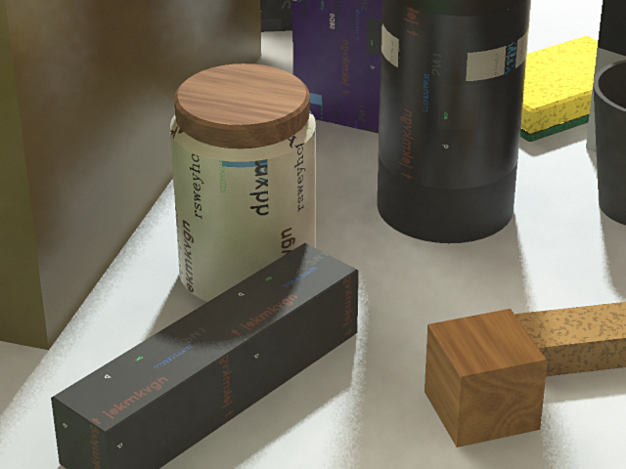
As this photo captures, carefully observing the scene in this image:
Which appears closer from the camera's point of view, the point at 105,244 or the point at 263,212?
the point at 263,212

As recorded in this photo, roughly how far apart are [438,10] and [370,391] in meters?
0.22

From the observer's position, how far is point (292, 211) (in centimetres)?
85.0

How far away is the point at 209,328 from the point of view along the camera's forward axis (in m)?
0.79

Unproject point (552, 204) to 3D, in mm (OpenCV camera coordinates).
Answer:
(154, -19, 977)

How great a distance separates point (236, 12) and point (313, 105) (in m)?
0.09

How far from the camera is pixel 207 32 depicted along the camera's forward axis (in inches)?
40.40

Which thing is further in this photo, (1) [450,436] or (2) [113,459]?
(1) [450,436]

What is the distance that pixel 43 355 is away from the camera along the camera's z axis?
0.85m

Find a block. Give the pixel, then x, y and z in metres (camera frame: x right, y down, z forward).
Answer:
(484, 377), at (0.086, 0.072, 0.761)

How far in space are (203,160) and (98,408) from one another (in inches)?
6.25

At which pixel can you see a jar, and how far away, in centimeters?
(241, 173), 82.3 centimeters

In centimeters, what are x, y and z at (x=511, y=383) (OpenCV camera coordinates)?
(10.1, 7.6, 76.8)

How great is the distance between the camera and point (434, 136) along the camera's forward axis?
89.9cm

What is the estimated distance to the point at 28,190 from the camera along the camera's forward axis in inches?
31.19

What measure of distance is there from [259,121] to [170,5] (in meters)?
0.17

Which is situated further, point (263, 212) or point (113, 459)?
point (263, 212)

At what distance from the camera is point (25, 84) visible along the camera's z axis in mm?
769

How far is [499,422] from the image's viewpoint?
0.78 metres
